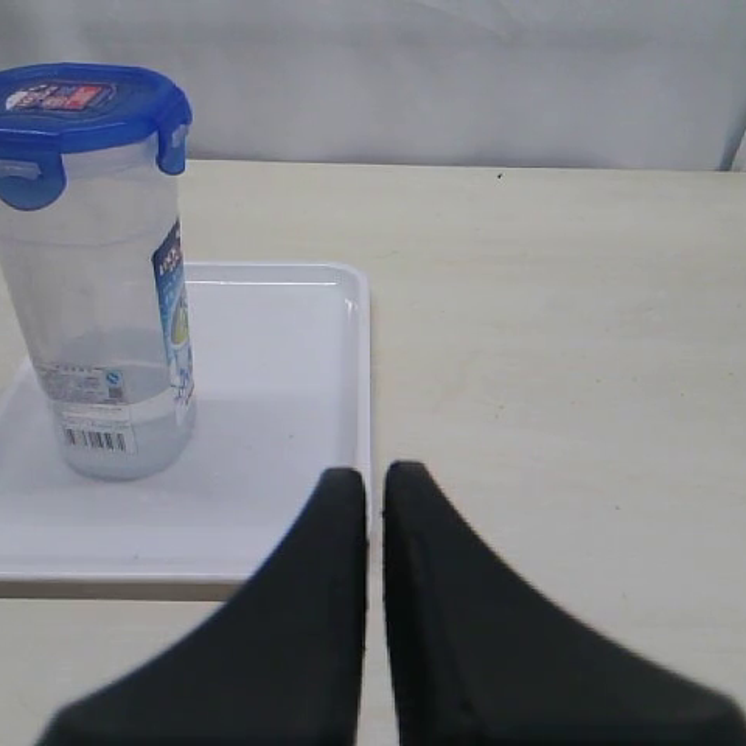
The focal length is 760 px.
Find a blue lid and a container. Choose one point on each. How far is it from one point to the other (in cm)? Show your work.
Blue lid: pixel (19, 117), depth ≈ 26.3 cm
Container: pixel (70, 148), depth ≈ 25.8 cm
Offset across the image ≈ 2.2 cm
Depth offset = 26.3 - 25.8 = 0.5 cm
Straight-line distance = √(offset across the image² + depth offset²) = √(2.2² + 0.5²) = 2.3 cm
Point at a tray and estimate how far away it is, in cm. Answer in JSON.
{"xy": [277, 330], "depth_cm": 48.8}
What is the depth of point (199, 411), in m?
0.423
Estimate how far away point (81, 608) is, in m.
0.321
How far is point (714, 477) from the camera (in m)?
0.386
